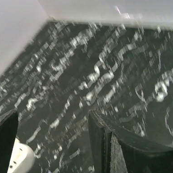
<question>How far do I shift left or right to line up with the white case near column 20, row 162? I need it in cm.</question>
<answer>left by 4.3</answer>
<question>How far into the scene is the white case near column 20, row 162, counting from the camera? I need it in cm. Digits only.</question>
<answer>21.1</answer>
